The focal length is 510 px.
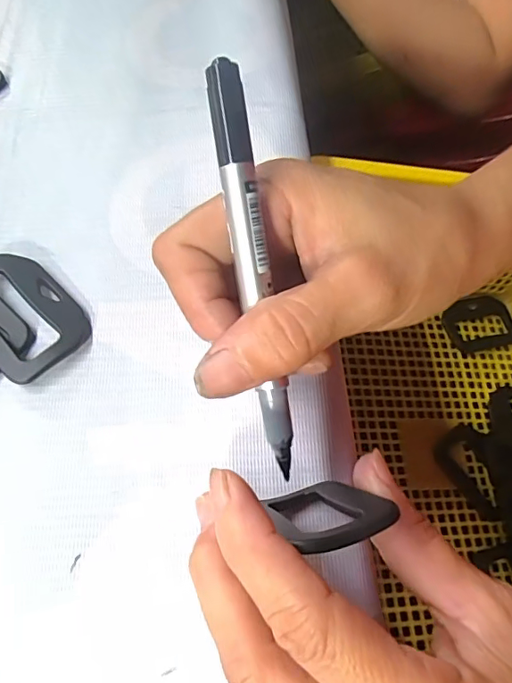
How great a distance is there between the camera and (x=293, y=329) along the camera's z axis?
5.39 inches

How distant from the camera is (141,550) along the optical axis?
183mm

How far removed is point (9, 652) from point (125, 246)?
0.550ft

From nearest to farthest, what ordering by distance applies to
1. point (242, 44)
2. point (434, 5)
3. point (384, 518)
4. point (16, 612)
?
point (384, 518) < point (16, 612) < point (242, 44) < point (434, 5)

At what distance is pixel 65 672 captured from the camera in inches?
6.62

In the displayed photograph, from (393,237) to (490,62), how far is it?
1.200 feet

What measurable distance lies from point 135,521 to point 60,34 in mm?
284

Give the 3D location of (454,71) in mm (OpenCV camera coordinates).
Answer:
(158, -217, 426)

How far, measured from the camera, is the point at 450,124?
51.2cm

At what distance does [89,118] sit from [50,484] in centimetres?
19.3

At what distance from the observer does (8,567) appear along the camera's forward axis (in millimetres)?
180

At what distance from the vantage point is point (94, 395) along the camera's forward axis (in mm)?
207

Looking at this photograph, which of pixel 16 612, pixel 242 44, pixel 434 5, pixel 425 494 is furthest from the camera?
pixel 434 5

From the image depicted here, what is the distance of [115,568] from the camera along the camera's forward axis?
0.593 ft

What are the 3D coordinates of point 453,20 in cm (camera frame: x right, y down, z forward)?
(15.0, -24.7, 40.7)

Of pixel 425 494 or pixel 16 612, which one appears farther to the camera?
pixel 425 494

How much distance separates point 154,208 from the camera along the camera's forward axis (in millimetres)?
247

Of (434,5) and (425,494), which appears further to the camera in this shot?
(434,5)

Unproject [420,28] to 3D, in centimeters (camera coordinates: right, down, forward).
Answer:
(12.5, -24.1, 40.6)

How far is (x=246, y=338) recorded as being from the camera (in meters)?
0.138

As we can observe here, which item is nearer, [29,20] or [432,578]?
[432,578]

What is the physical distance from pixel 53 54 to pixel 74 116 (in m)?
0.053

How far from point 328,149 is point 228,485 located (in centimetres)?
43.9
